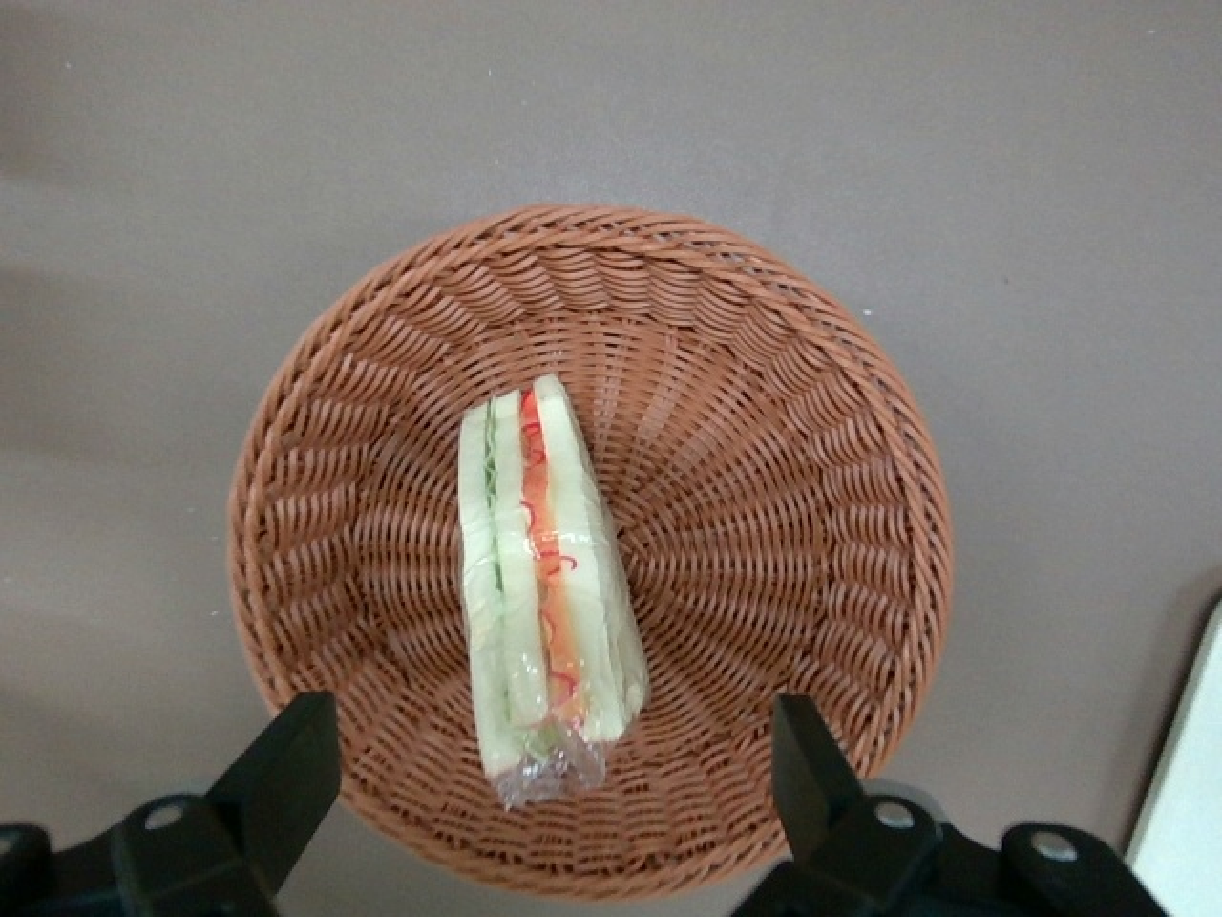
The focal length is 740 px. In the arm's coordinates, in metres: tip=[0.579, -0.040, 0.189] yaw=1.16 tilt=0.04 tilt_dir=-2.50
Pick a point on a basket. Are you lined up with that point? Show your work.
Basket: at (766, 463)
Spot straight below the gripper: (588, 584)
Gap right in the picture ≈ 0.073 m
Gap up in the picture ≈ 0.030 m
Picture right, in the arm's axes = (cos(yaw), sin(yaw)) = (cos(1.16), sin(1.16)) = (0.399, 0.917)
Picture up, in the arm's axes = (-sin(yaw), cos(yaw)) = (-0.917, 0.399)
Move = gap right × picture right + gap up × picture up = 0.073 × (0.399, 0.917) + 0.030 × (-0.917, 0.399) = (0.002, 0.079) m
Goal = tip + move = (0.579, -0.040) + (0.002, 0.079) = (0.581, 0.039) m
Distance to move = √(0.002² + 0.079²) = 0.079 m
Lined up (within 0.02 m)? 0.079 ≥ 0.02, so no
